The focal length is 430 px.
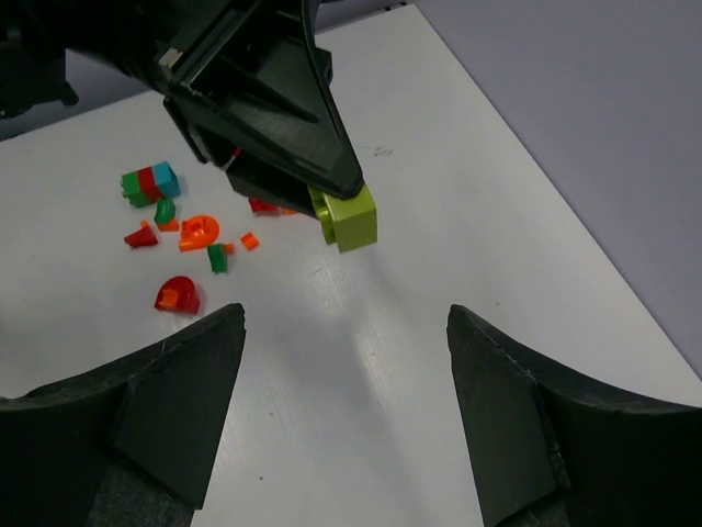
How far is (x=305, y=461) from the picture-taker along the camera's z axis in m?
0.418

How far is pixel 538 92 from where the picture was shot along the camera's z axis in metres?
0.504

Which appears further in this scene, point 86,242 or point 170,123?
point 170,123

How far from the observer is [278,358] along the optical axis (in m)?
0.461

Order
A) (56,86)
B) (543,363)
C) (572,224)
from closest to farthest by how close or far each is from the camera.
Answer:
(543,363) → (56,86) → (572,224)

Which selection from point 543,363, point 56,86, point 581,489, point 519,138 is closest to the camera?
point 581,489

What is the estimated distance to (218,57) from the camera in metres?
0.182

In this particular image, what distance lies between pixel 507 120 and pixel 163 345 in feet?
1.891

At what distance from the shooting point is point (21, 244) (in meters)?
0.529

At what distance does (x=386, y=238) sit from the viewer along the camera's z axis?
20.34 inches

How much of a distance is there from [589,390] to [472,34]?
2.018 ft

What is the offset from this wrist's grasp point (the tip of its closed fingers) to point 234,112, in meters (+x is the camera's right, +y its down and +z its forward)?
(-0.050, -0.084, 0.039)

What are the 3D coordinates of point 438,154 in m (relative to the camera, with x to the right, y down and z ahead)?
(0.103, -0.140, 0.565)

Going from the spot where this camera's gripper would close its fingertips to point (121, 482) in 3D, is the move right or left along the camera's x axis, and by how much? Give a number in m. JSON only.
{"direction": "left", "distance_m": 0.036}

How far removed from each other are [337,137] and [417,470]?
0.347 m

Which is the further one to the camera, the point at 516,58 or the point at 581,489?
the point at 516,58

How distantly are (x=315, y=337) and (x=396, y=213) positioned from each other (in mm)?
180

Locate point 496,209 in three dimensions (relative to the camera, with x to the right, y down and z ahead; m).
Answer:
(0.168, -0.064, 0.529)

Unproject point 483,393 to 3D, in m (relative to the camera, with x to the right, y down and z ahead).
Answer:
(0.030, 0.032, 0.103)

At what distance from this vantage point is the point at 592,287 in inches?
19.03

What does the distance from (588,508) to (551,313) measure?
0.449 metres

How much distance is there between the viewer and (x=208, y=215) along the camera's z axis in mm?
537

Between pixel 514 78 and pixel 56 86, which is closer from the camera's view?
pixel 56 86

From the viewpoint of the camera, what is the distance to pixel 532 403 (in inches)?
2.88

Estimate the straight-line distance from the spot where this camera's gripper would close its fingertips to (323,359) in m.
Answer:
0.323

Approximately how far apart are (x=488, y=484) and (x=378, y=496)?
350 mm

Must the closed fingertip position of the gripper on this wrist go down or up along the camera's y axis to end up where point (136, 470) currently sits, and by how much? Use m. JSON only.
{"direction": "down", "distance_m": 0.020}
